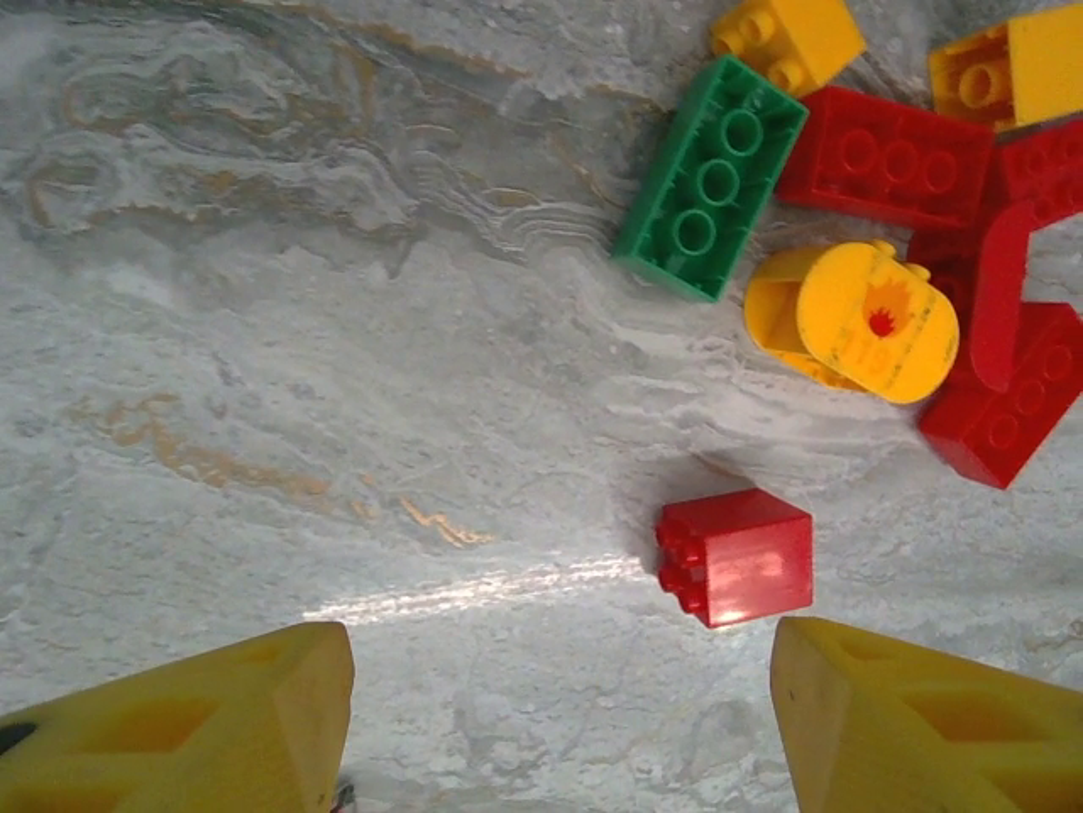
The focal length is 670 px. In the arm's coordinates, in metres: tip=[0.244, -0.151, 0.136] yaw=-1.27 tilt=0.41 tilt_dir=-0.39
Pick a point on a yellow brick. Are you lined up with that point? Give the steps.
Yellow brick: pixel (799, 43)
Spot straight below the gripper: (455, 468)
Offset right in the image ≈ 0.095 m
Offset up in the image ≈ 0.122 m
Image right, in the arm's axes = (cos(yaw), sin(yaw)) = (cos(-1.27), sin(-1.27)) = (0.296, -0.955)
Image up, in the arm's axes = (-sin(yaw), cos(yaw)) = (0.955, 0.296)
Move = offset right × image right + offset up × image up = 0.095 × (0.296, -0.955) + 0.122 × (0.955, 0.296) = (0.145, -0.055) m
Target = tip + move = (0.244, -0.151) + (0.145, -0.055) = (0.389, -0.206) m
Length of the move = √(0.145² + (-0.055)²) = 0.155 m
Lined up (within 0.02 m)? 0.155 ≥ 0.02, so no
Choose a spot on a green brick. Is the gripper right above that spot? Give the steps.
Green brick: pixel (713, 176)
Spot straight below the gripper: (455, 468)
Offset right in the image ≈ 0.078 m
Offset up in the image ≈ 0.088 m
Image right, in the arm's axes = (cos(yaw), sin(yaw)) = (cos(-1.27), sin(-1.27)) = (0.296, -0.955)
Image up, in the arm's axes = (-sin(yaw), cos(yaw)) = (0.955, 0.296)
Move = offset right × image right + offset up × image up = 0.078 × (0.296, -0.955) + 0.088 × (0.955, 0.296) = (0.107, -0.048) m
Target = tip + move = (0.244, -0.151) + (0.107, -0.048) = (0.351, -0.199) m
Length of the move = √(0.107² + (-0.048)²) = 0.117 m
Lined up (within 0.02 m)? 0.117 ≥ 0.02, so no
